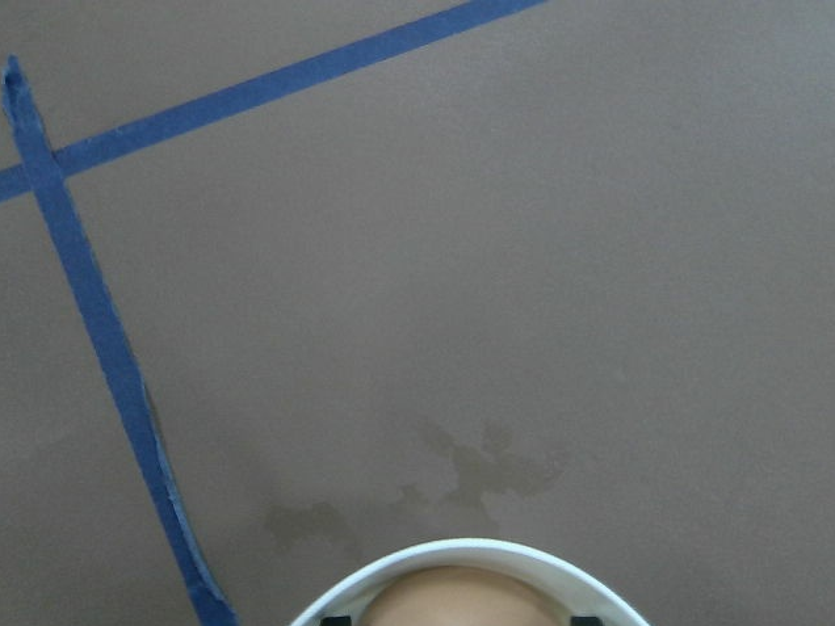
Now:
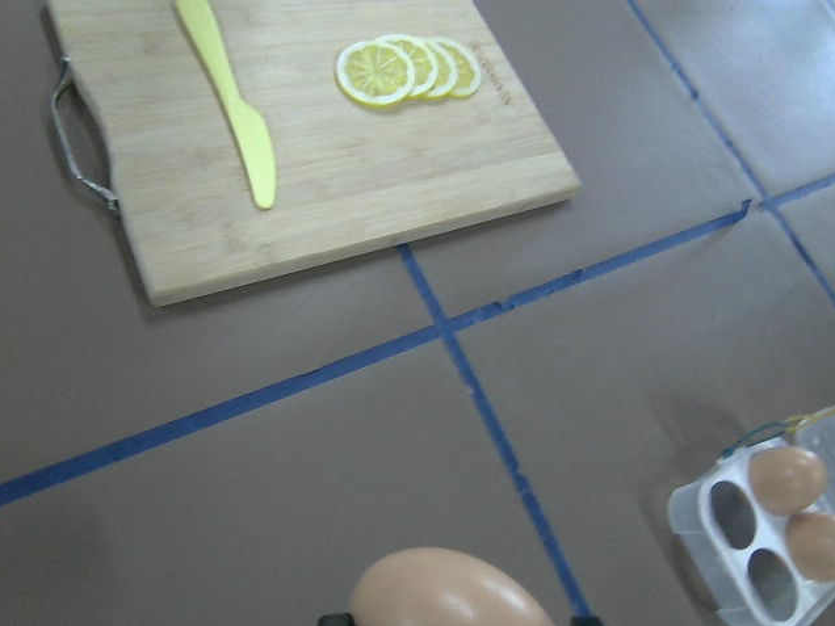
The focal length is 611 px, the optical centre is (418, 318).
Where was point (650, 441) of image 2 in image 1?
out of view
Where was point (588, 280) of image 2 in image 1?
out of view
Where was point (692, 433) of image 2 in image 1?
out of view
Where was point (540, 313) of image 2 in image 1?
out of view
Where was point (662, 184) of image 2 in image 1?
out of view
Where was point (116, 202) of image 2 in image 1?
out of view
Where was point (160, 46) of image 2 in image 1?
out of view
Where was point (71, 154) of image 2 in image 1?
out of view
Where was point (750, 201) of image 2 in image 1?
out of view
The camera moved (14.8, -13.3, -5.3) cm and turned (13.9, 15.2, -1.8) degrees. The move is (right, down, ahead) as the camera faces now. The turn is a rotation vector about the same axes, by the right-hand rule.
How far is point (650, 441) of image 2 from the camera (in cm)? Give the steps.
Match in image 1: out of view, so can't triangulate
Depth by eye ≈ 43.1 cm
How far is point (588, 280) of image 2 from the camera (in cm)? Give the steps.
Match in image 1: out of view, so can't triangulate
Depth by eye ≈ 47.5 cm
